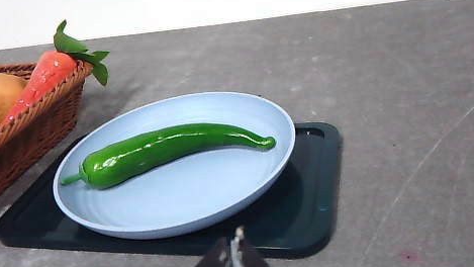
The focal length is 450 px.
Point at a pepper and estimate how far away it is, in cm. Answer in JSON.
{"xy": [129, 158], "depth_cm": 37.5}
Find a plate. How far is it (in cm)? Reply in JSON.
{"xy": [190, 193], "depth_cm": 35.6}
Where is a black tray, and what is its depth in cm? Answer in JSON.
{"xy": [289, 224], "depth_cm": 31.0}
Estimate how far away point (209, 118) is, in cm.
43.5
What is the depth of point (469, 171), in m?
0.328
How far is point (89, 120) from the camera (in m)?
0.523
